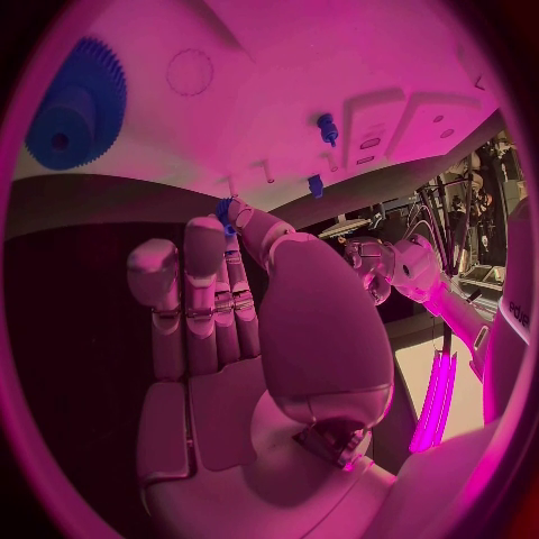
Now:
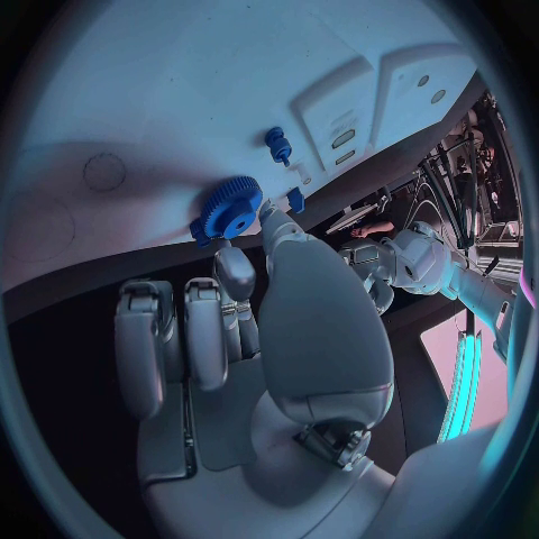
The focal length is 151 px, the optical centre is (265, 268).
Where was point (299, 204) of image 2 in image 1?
[318, 190]
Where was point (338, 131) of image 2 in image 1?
[369, 136]
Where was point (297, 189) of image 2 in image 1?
[318, 176]
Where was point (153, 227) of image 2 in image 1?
[190, 164]
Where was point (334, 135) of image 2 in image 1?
[365, 137]
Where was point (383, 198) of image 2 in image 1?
[377, 215]
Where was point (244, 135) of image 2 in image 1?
[306, 109]
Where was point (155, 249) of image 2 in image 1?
[174, 197]
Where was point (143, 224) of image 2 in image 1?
[184, 155]
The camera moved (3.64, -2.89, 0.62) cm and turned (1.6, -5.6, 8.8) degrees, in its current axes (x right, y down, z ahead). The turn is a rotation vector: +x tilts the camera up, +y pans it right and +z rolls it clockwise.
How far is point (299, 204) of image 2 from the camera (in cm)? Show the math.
Same point in image 1: (318, 190)
Lens distortion: too large to triangulate
Depth by eye: about 18.4 cm
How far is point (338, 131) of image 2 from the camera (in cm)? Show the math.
Same point in image 1: (369, 136)
Lens distortion: too large to triangulate
Depth by eye: about 9.2 cm
